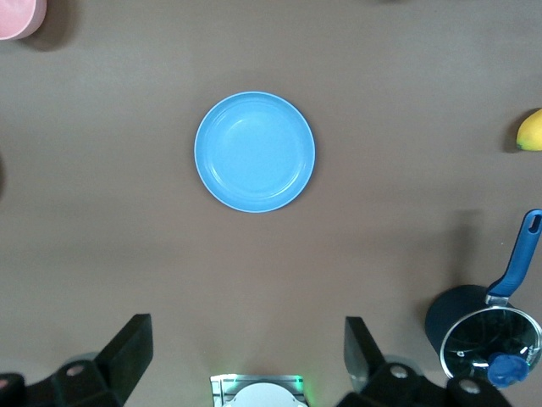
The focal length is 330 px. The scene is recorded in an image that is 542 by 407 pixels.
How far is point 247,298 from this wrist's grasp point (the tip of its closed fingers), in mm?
490

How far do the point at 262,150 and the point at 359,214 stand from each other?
0.206 meters

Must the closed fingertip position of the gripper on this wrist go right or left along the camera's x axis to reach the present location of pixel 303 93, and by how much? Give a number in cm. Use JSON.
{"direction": "right", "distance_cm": 6.1}

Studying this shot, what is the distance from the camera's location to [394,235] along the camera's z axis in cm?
59.3

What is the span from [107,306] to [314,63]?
1.974 feet

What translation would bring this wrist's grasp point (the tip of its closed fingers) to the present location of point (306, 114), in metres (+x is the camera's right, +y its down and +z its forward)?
(0.067, -0.209, 0.379)

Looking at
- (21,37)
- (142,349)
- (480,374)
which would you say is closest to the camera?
(142,349)

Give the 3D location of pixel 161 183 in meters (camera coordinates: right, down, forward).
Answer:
(-0.199, -0.038, 0.583)

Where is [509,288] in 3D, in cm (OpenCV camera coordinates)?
(38.2, 13.6, 52.5)

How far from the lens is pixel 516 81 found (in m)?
0.519

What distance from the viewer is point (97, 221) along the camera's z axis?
60.6cm

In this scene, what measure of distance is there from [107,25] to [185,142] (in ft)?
0.709

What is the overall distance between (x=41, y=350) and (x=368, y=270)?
2.287 feet

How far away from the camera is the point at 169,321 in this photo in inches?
25.89

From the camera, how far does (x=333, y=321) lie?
646mm

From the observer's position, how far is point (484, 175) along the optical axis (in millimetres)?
560

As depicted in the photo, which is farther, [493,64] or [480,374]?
[480,374]

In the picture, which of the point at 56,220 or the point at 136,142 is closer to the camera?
the point at 136,142

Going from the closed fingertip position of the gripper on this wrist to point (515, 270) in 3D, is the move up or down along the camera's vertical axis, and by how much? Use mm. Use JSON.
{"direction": "down", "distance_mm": 42}

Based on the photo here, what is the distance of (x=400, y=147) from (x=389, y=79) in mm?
113

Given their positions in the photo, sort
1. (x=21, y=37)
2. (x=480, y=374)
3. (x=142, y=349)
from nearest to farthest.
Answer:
1. (x=142, y=349)
2. (x=21, y=37)
3. (x=480, y=374)

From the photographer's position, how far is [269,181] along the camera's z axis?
56.6 centimetres

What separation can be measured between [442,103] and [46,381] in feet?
1.951

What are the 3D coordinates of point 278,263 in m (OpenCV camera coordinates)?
(0.010, 0.109, 0.616)

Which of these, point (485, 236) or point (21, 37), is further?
point (485, 236)

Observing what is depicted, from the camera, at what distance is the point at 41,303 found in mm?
656

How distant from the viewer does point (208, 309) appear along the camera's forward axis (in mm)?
647
